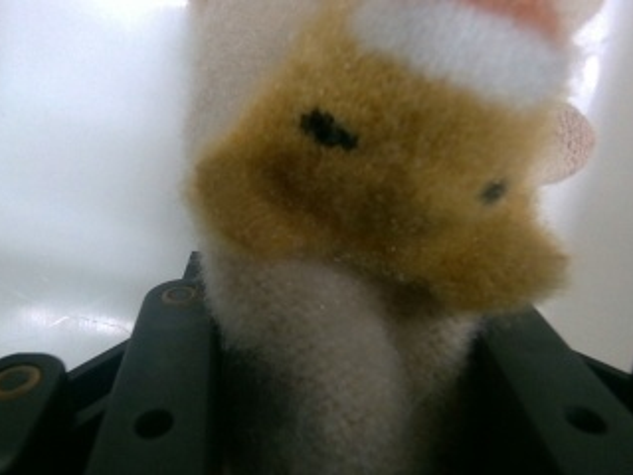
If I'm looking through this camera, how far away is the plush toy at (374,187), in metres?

0.065 metres

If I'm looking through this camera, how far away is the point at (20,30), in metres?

0.090 metres

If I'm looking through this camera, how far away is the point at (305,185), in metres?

0.066 metres

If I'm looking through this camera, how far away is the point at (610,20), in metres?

0.157 metres

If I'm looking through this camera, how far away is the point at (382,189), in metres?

0.065 metres

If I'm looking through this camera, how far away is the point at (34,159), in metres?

0.094 metres

